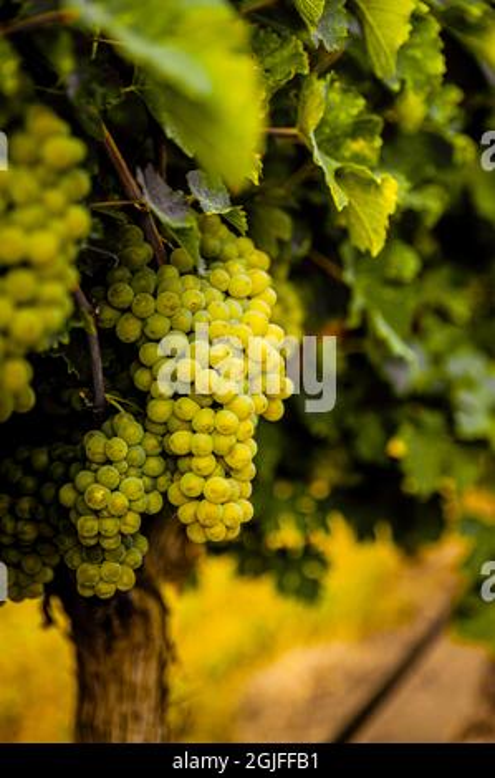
Estimate depth: the sauvignon blanc grape bunch @ (202, 376).
Answer:
approx. 80.7 centimetres
Has the surface at (474, 35) got more than 46 centimetres of space between it and the camera? Return a boolean.
Answer:
true
The grape stem @ (134, 194) vs the surface at (303, 520): is the first one farther from the camera? Return a boolean.
Answer:
false
The green leaf @ (348, 158) — depth?
Answer:
approx. 93.8 centimetres
